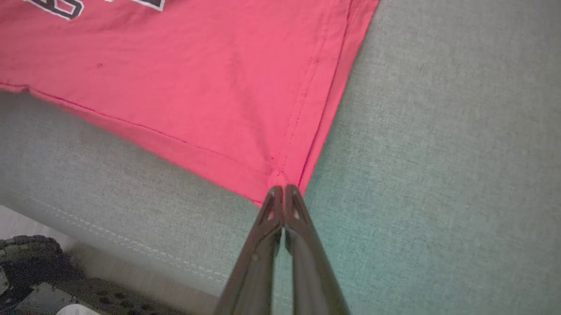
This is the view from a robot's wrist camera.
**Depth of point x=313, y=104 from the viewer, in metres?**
0.144

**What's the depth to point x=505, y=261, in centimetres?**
13.1

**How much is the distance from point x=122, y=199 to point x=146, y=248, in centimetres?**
4.2

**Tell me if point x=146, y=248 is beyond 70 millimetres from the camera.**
Yes.

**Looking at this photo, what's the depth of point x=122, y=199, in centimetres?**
16.4

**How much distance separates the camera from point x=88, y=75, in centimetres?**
15.9

